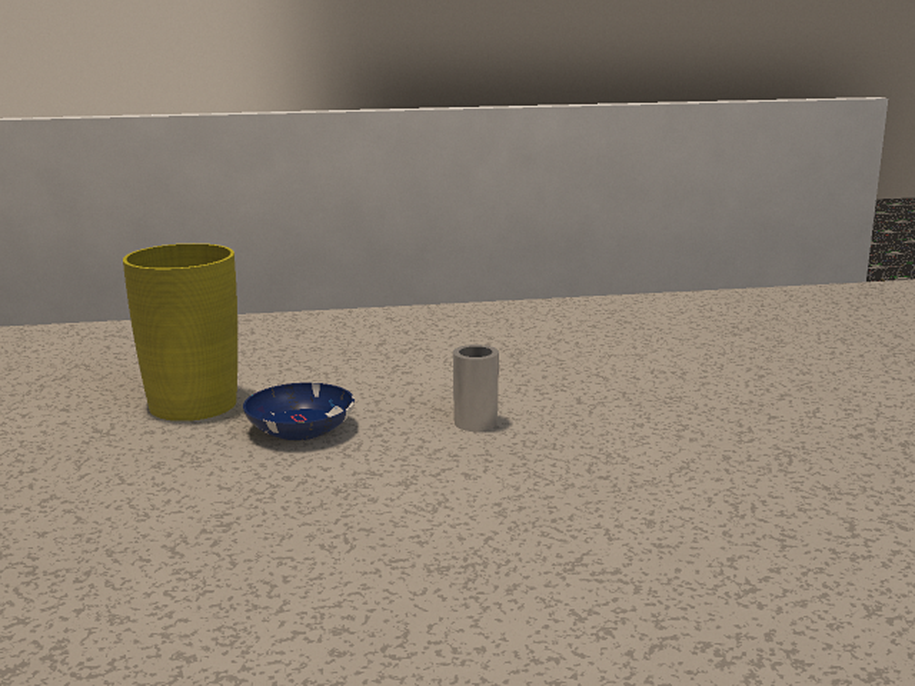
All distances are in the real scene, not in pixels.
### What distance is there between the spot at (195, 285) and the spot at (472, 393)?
roughly 22.0 cm

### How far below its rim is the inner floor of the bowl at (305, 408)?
roughly 1.7 cm

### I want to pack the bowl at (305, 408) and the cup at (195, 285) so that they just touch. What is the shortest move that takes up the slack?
roughly 2.9 cm

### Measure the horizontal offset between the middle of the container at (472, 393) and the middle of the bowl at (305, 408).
roughly 13.3 cm

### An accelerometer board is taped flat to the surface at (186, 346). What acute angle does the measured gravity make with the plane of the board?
roughly 3 deg

